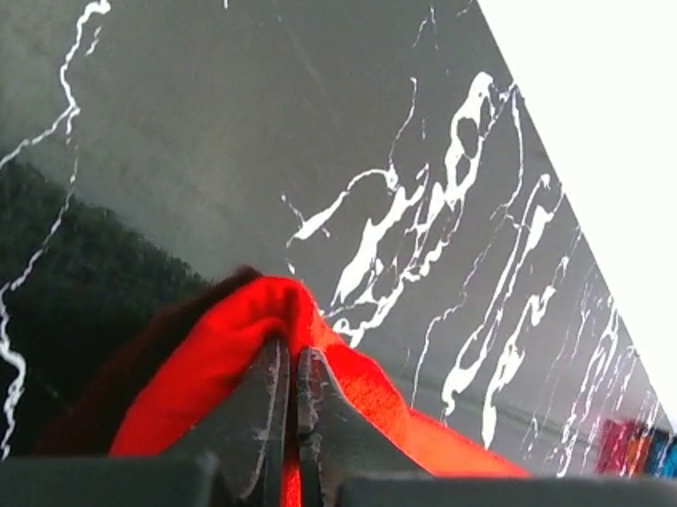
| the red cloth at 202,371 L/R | left |
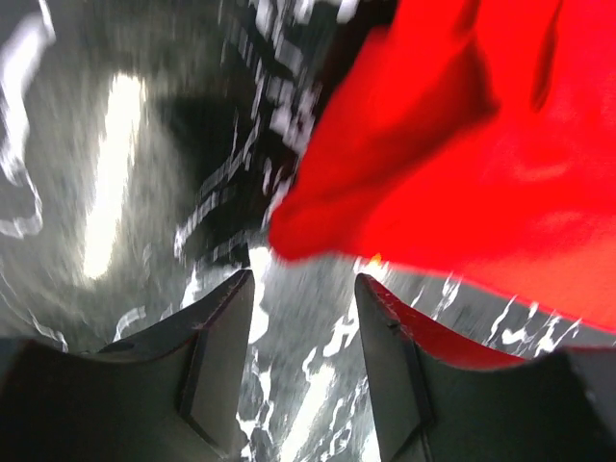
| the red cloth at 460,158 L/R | right |
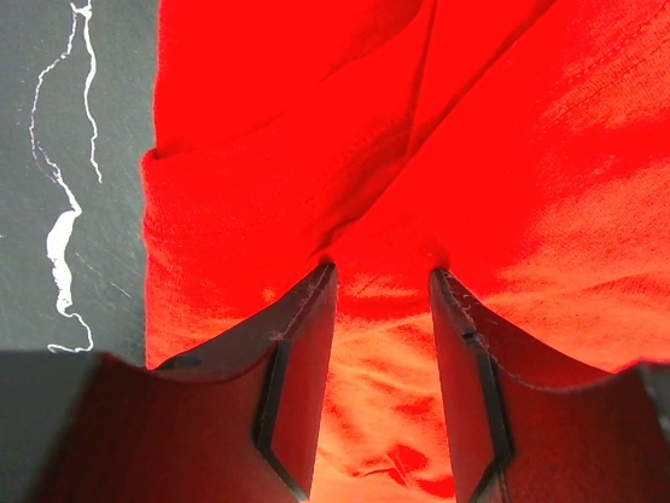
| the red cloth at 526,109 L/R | right |
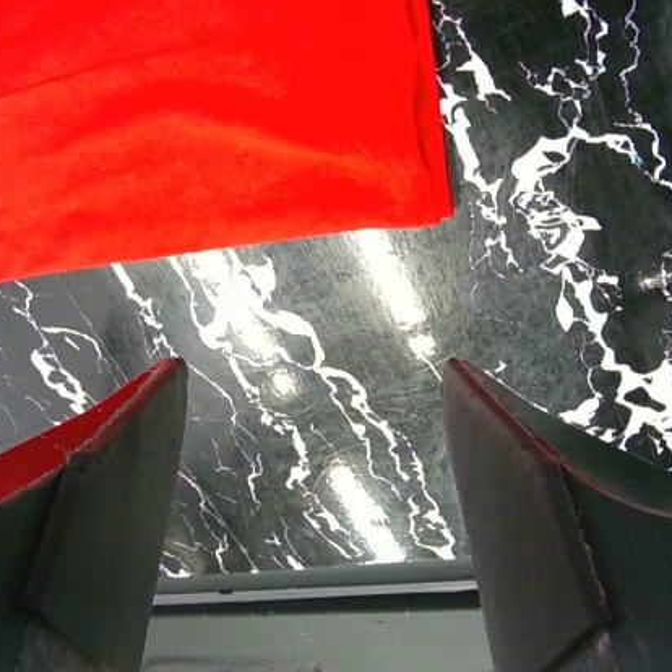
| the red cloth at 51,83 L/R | left |
